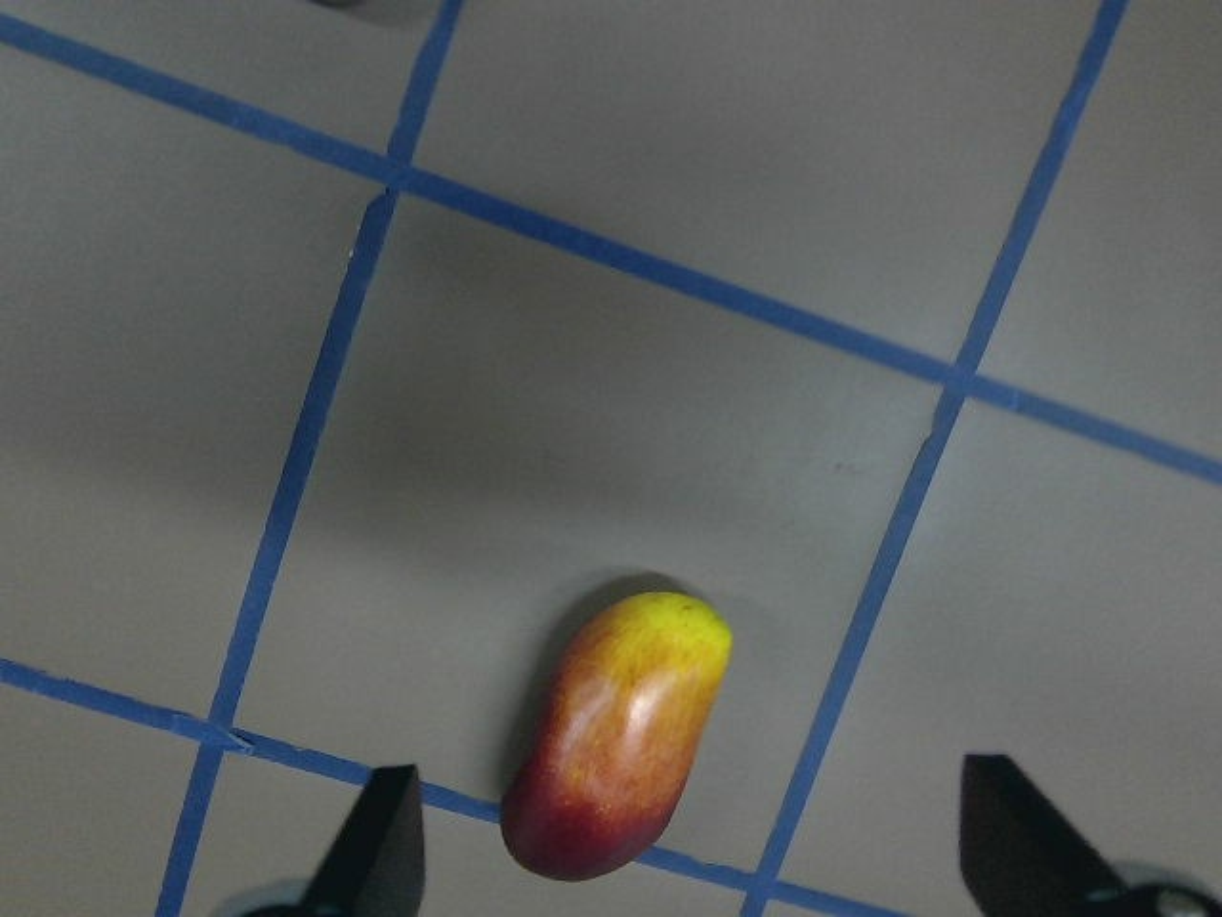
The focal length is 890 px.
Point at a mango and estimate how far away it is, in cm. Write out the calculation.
Location: (592, 797)
Edges: (558, 878), (676, 592)
Size in pixels = √((676 − 558)² + (878 − 592)²) = 309 px
Physical size ≈ 11.3 cm
Distance from the camera = focal length × physical size / size in pixels = 890 × 11.3 / 309 = 32.5 cm
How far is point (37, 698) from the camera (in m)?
0.350
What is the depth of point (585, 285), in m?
0.338
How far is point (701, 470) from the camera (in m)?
0.352
